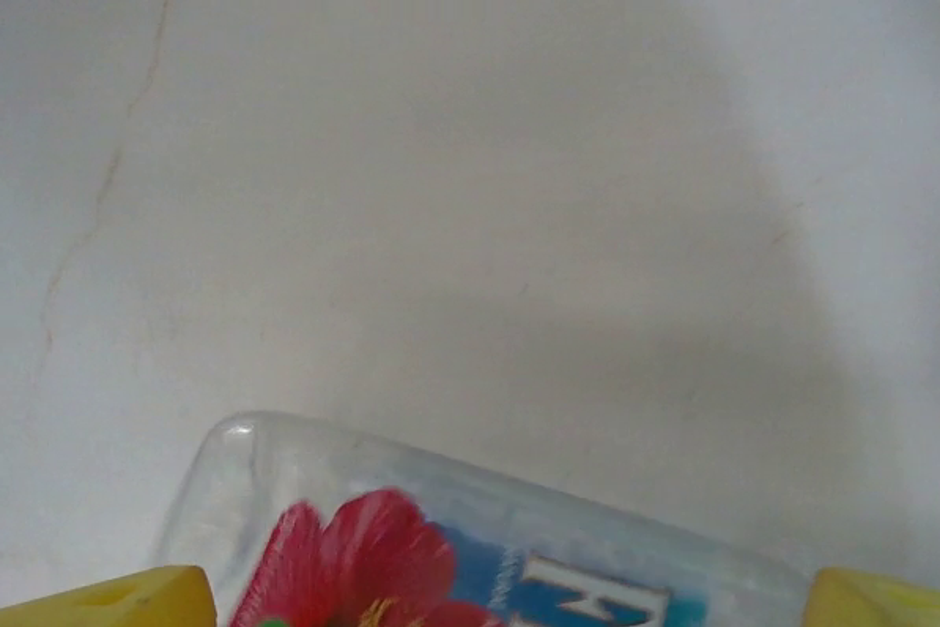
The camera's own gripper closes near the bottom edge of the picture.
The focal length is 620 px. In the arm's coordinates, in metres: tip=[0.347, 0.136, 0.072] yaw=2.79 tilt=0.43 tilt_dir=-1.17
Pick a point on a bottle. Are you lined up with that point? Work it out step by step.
Bottle: at (421, 605)
Where the gripper would land: (581, 484)
Error right in the image ≈ -0.017 m
Error up in the image ≈ -0.006 m
Image right, in the arm's axes = (cos(yaw), sin(yaw)) = (cos(2.79), sin(2.79)) = (-0.939, 0.344)
Image up, in the arm's axes = (-sin(yaw), cos(yaw)) = (-0.344, -0.939)
Move = error right × image right + error up × image up = -0.017 × (-0.939, 0.344) + (-0.006) × (-0.344, -0.939) = (0.018, 0.000) m
Target = tip + move = (0.347, 0.136) + (0.018, 0.000) = (0.365, 0.136) m
Length of the move = √(0.018² + 0.000²) = 0.018 m
Lined up (within 0.02 m)? 0.018 < 0.02, so yes
